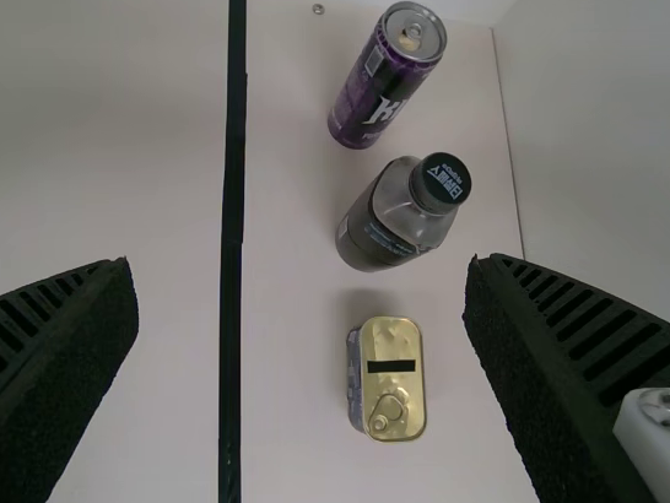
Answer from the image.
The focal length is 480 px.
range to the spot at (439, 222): 34.4 cm
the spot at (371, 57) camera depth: 38.0 cm
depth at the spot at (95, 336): 9.1 cm
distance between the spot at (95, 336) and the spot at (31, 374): 1.9 cm
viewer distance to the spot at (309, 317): 44.2 cm
